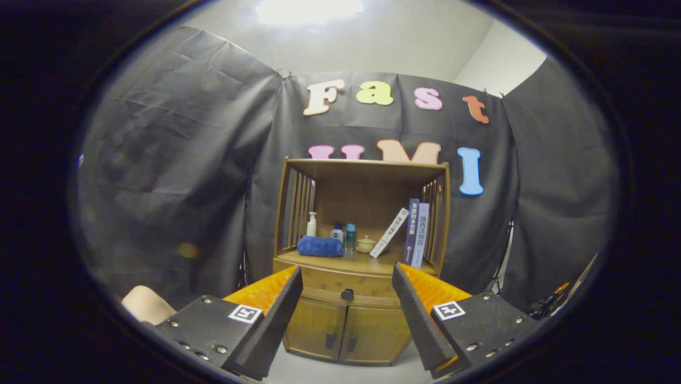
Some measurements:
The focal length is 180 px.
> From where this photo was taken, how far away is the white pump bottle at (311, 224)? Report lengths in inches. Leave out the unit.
32.4
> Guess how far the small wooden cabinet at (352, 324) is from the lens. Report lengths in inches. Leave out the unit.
17.2
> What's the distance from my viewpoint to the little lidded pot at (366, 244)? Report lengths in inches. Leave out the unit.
29.2
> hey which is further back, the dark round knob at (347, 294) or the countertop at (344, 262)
countertop
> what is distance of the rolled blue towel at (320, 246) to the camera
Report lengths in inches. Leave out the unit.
25.0
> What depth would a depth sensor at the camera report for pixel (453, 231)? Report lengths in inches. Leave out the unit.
31.9
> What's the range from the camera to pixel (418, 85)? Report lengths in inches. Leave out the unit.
42.0
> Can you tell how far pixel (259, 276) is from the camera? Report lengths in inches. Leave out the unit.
32.8
